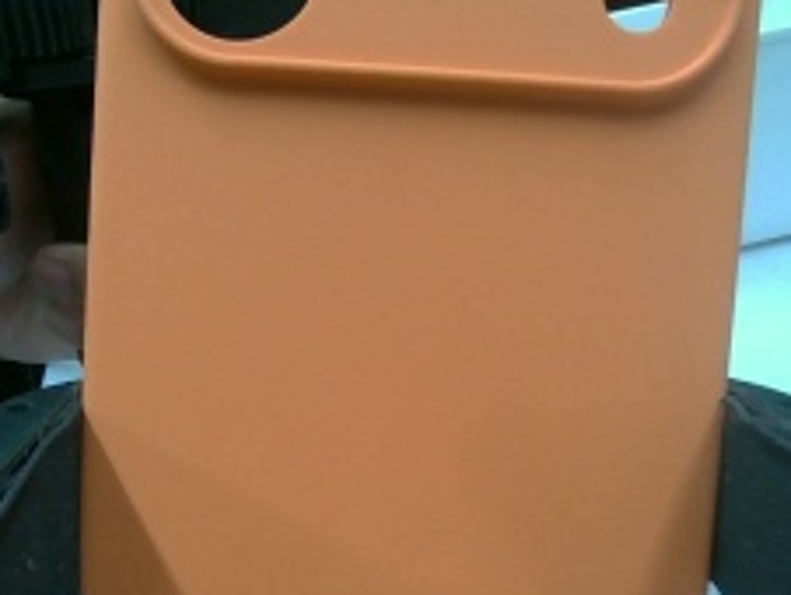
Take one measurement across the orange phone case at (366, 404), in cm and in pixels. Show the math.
Real size ≈ 6.5 cm
Endpoints: (84, 396), (717, 414)
Size in pixels = √((717 - 84)² + (414 - 396)²) = 633 px
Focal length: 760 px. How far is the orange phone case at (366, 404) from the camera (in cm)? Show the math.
Depth = focal length × real size / size in pixels = 760 × 6.5 / 633 = 7.8 cm
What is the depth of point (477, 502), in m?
0.08
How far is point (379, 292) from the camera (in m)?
0.08
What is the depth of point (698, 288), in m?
0.08
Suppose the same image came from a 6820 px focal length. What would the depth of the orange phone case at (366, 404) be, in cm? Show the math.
Depth = focal length × real size / size in pixels = 6820 × 6.5 / 633 = 70.0 cm
